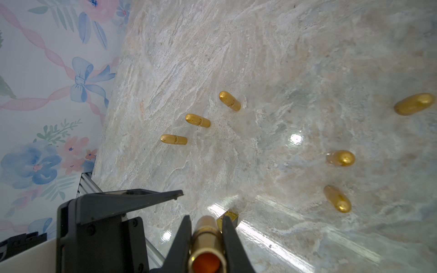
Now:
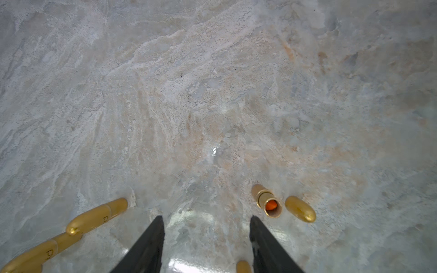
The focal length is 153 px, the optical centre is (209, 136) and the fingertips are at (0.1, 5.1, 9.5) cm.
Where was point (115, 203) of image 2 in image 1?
[232, 106]
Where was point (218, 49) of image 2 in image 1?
out of view
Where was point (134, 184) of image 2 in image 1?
[246, 93]
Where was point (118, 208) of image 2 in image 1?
[234, 109]
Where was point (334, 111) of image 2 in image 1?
out of view
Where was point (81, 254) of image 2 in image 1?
[208, 135]
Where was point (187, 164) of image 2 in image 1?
[291, 76]
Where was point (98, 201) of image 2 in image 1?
[221, 104]
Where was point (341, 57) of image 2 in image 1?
out of view
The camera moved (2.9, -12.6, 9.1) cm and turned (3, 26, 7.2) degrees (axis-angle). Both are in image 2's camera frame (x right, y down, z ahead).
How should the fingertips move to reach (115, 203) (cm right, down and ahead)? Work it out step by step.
In image 1: (232, 106)
Lens distortion: small
With the camera's turn undone = (232, 106) rotated by (-3, -26, -7.2) degrees = (158, 115)
Shift in y = 115 - 203 = -88 px
Pixels from centre = 115 - 136 = -21 px
Depth = (focal length * move down - pixels from centre * move ahead) / shift = (153 * (-12.6) - (-21) * 9.1) / (-88) = (-1927.8 - (-191.1)) / (-88) = -1736.7 / (-88) = 19.7 cm
Right of the camera ≈ -12.0 cm
Down from the camera ≈ 8.1 cm
From the fingertips = (right, down, depth) - fingertips = (-12.0, 8.1, 19.7) - (0.1, 5.1, 9.5) = (-12.1, 3.0, 10.2) cm
Between the fingers? no
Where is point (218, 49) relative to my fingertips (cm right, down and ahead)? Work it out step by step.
In image 1: out of view, so can't triangulate
Depth by eye ≈ 22.4 cm
Right of the camera ≈ 1.4 cm
Down from the camera ≈ -11.9 cm
From the fingertips = (right, down, depth) - fingertips = (1.4, -11.9, 22.4) - (0.1, 5.1, 9.5) = (1.3, -17.0, 12.9) cm
Between the fingers? no
